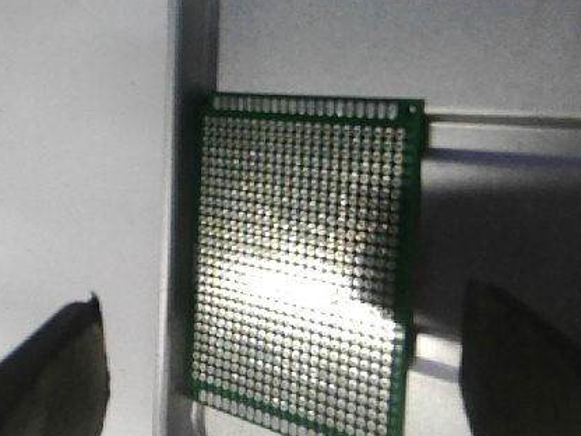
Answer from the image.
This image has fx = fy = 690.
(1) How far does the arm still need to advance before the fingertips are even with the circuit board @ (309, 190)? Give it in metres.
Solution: 0.047m
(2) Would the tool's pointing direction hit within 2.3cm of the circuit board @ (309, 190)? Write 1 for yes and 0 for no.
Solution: 1
